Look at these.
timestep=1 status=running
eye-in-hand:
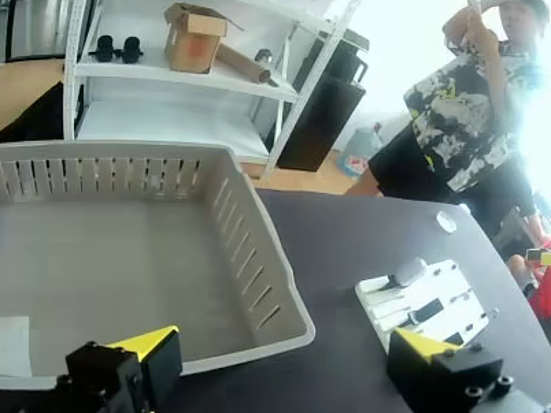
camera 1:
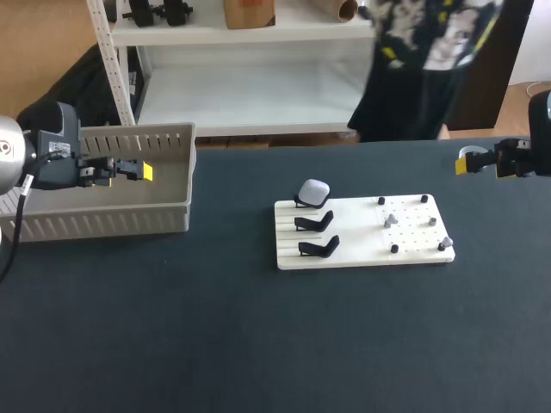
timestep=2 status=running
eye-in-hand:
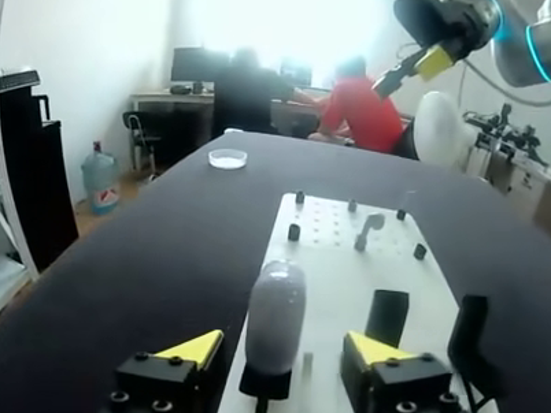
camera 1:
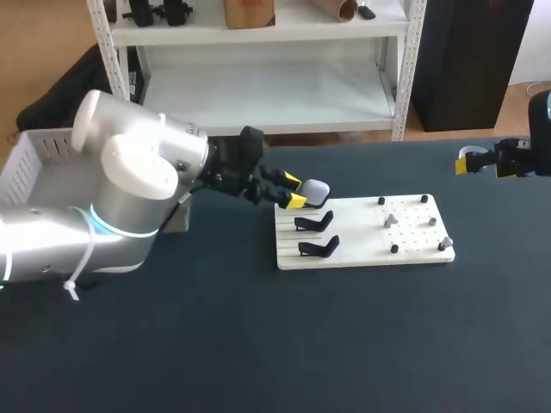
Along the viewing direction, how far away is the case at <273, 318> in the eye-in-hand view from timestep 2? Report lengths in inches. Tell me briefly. Its depth is about 4.1 inches.
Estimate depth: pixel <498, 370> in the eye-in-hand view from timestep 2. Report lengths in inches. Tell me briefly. Roughly 5.0 inches from the viewpoint.
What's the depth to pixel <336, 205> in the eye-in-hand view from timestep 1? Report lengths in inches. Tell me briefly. Looks like 19.0 inches.
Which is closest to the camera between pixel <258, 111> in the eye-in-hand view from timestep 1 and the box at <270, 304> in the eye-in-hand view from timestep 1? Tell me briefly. That would be the box at <270, 304> in the eye-in-hand view from timestep 1.
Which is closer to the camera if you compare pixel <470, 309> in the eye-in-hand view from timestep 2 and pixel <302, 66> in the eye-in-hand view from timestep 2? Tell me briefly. pixel <470, 309> in the eye-in-hand view from timestep 2
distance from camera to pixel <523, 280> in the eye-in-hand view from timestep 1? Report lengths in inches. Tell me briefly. 50.7 inches or so.
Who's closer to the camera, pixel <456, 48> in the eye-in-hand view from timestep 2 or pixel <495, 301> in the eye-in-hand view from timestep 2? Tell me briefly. Pretty sure it's pixel <495, 301> in the eye-in-hand view from timestep 2.
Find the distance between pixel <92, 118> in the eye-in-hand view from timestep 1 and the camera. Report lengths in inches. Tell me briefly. About 52.5 inches from the camera.
